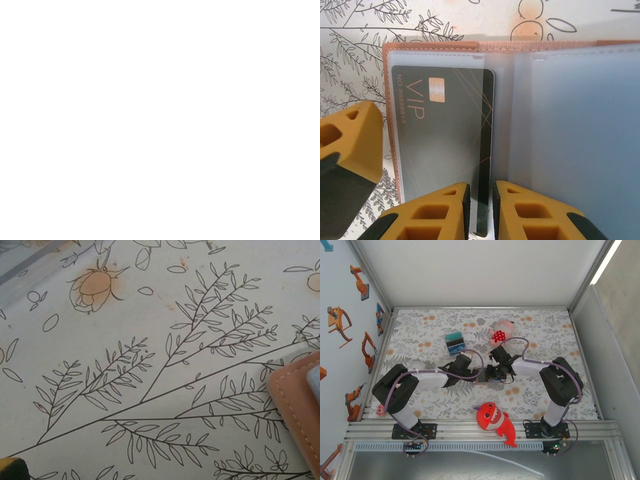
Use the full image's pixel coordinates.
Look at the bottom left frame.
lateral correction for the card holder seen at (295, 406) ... right
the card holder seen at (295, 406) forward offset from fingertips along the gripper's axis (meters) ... 0.020
